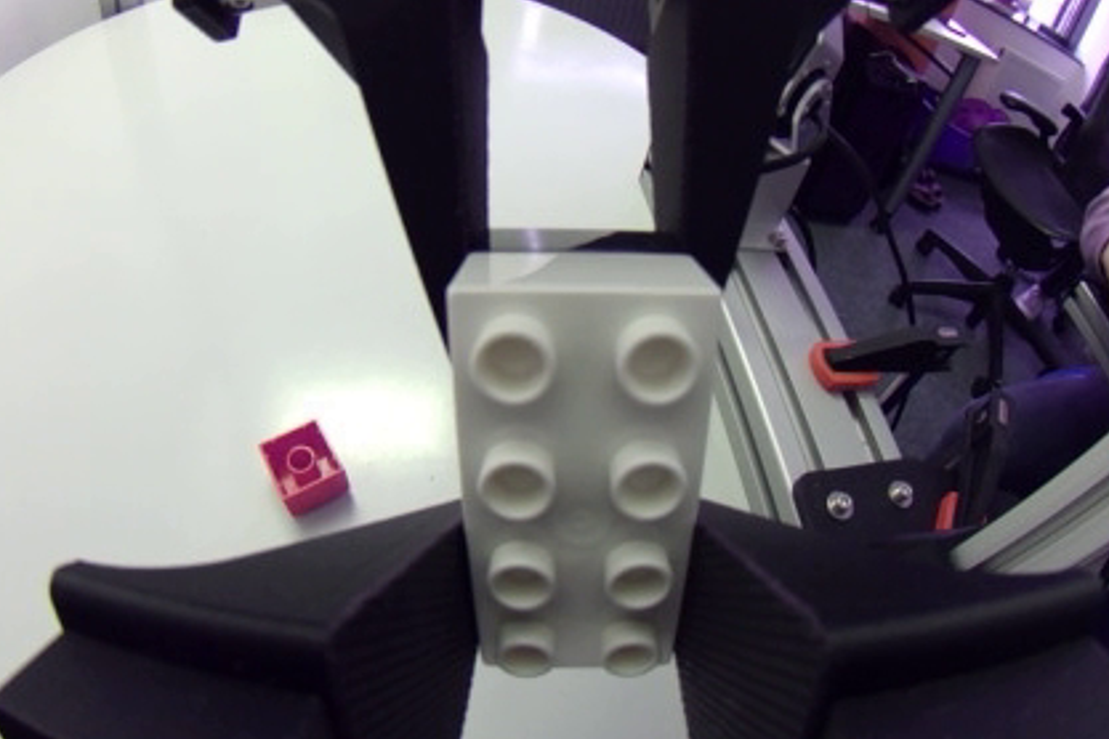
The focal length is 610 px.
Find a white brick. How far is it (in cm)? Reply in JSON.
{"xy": [578, 487], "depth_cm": 8.1}
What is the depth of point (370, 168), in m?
0.412
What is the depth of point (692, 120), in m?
0.086
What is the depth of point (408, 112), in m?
0.084
